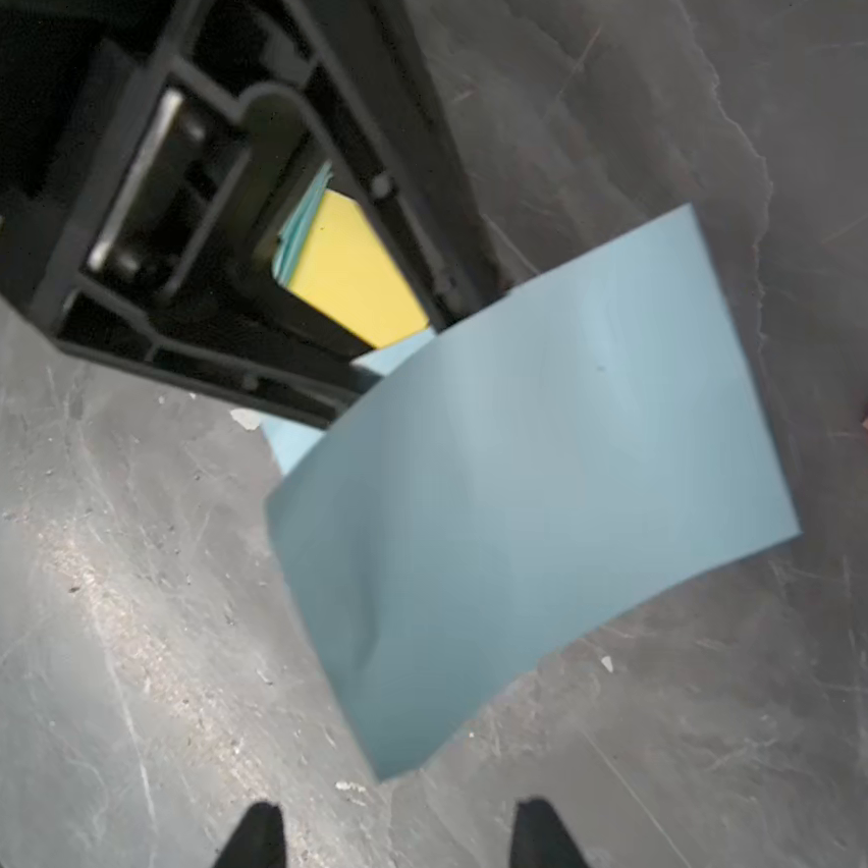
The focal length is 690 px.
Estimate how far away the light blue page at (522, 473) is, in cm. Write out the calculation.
Physical size ≈ 4.9 cm
Edges: (438, 336), (610, 617)
Apparent size = √((610 − 438)² + (617 − 336)²) = 329 px
Depth = focal length × physical size / apparent size = 690 × 4.9 / 329 = 10.3 cm
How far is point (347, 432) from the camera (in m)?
0.11
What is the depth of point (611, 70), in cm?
30.4
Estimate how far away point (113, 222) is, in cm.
9.5
